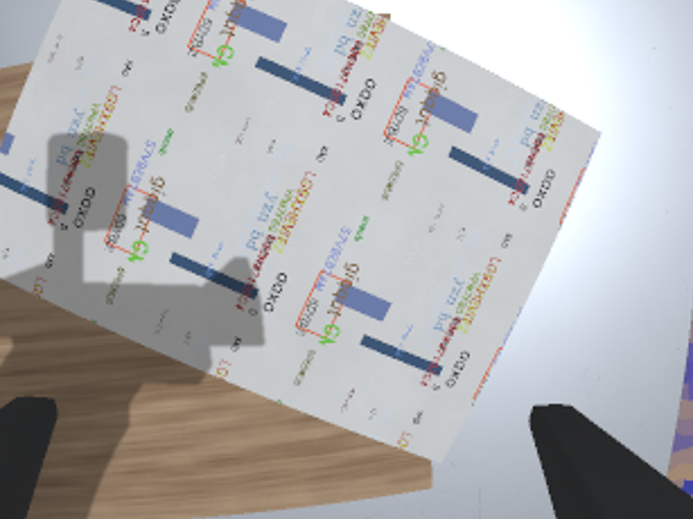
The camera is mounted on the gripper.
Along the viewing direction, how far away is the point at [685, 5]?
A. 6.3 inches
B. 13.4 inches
B. 13.4 inches

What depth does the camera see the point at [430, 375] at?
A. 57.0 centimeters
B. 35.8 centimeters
B. 35.8 centimeters

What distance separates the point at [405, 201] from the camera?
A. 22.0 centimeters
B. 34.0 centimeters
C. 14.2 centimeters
B. 34.0 centimeters

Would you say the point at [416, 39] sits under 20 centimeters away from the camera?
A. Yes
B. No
B. No

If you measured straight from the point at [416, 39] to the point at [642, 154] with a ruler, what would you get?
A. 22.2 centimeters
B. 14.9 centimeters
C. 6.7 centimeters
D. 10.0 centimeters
B. 14.9 centimeters

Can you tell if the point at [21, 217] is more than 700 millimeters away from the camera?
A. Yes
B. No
B. No

